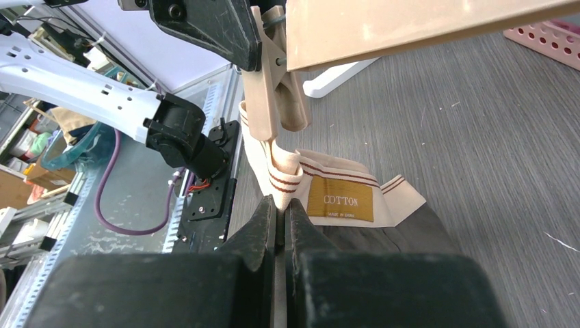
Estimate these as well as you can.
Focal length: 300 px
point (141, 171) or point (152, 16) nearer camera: point (152, 16)
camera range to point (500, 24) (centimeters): 6
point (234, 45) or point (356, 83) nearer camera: point (234, 45)
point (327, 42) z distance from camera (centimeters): 10
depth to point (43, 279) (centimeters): 62
